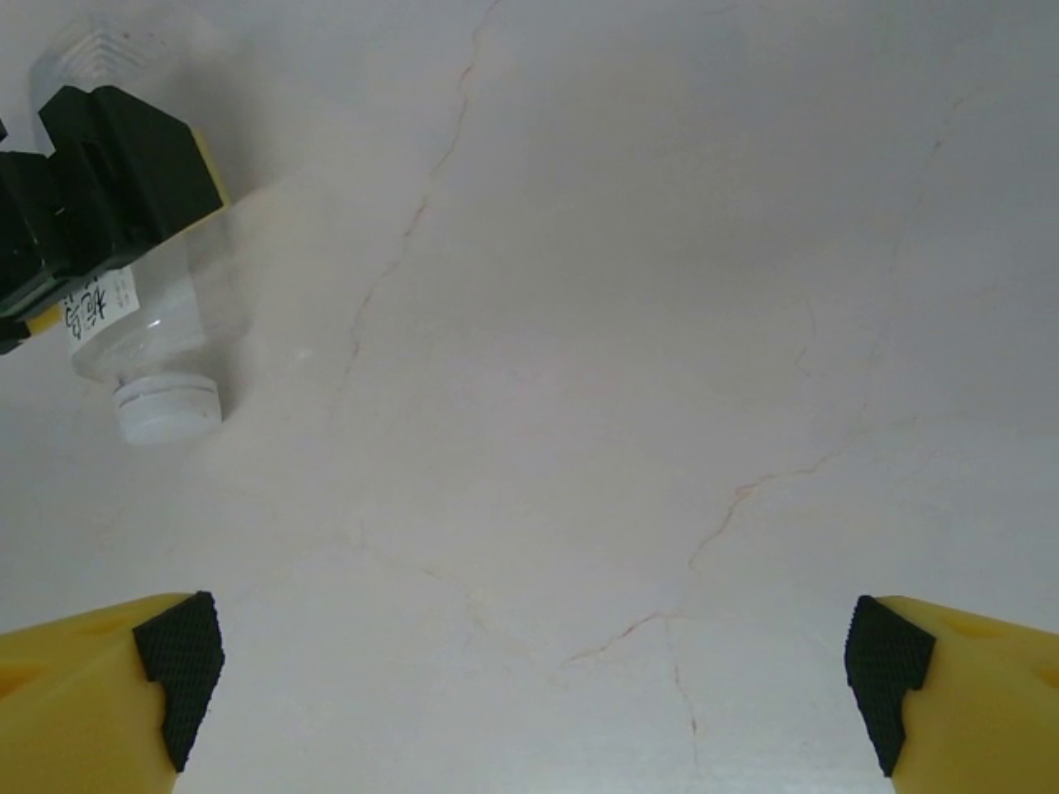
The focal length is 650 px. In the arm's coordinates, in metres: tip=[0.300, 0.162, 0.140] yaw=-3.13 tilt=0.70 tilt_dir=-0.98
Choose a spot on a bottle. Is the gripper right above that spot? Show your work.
Bottle: at (153, 326)
Where the gripper would land: (697, 539)
Offset right in the image ≈ -0.213 m
Offset up in the image ≈ 0.079 m
Image right, in the arm's axes = (cos(yaw), sin(yaw)) = (cos(-3.13), sin(-3.13)) = (-1.000, -0.012)
Image up, in the arm's axes = (-sin(yaw), cos(yaw)) = (0.012, -1.000)
Move = offset right · image right + offset up · image up = -0.213 · (-1.000, -0.012) + 0.079 · (0.012, -1.000) = (0.214, -0.076) m
New position = tip + move = (0.300, 0.162) + (0.214, -0.076) = (0.514, 0.086) m
Length of the move = √(0.214² + (-0.076)²) = 0.227 m
Lined up (within 0.02 m)? 0.227 ≥ 0.02, so no
